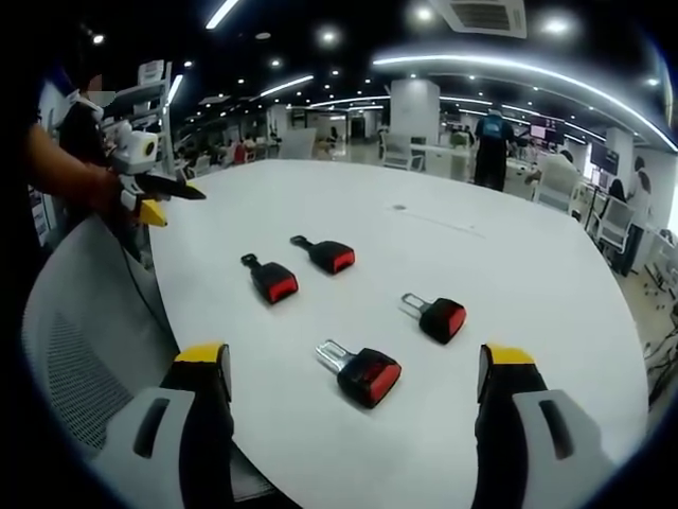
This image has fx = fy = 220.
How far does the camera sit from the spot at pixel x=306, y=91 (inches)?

It's about 199.4 inches away.

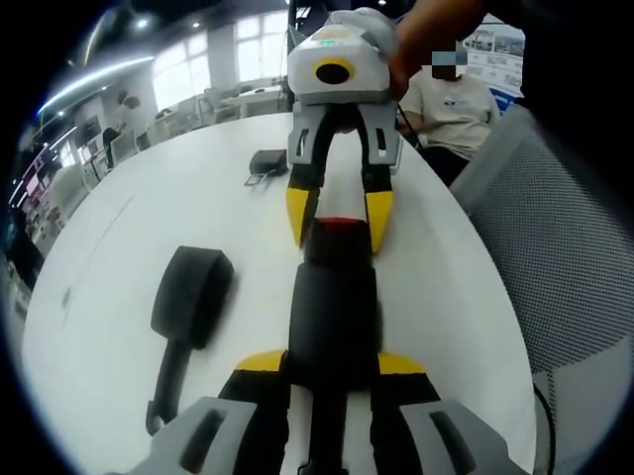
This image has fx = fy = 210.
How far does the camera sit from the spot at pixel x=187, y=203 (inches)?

It's about 9.2 inches away.

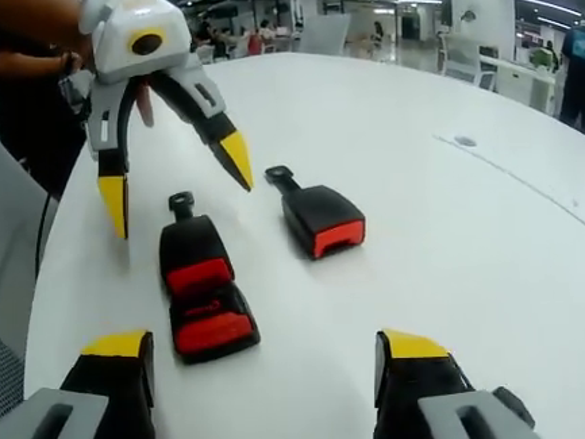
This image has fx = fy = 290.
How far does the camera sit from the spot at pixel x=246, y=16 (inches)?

It's about 201.0 inches away.

